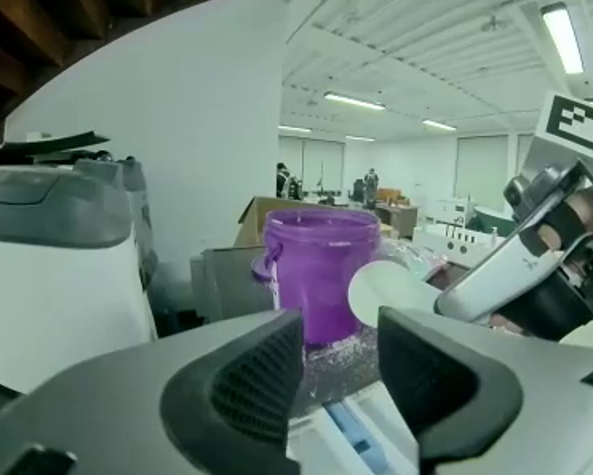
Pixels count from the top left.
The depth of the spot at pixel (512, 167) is 4.02 metres.
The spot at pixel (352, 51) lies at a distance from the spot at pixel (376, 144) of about 3.76 metres.
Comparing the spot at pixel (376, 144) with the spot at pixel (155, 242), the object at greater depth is the spot at pixel (376, 144).
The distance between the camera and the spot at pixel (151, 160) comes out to 1.33 metres.
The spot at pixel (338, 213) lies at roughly 0.43 metres from the camera.
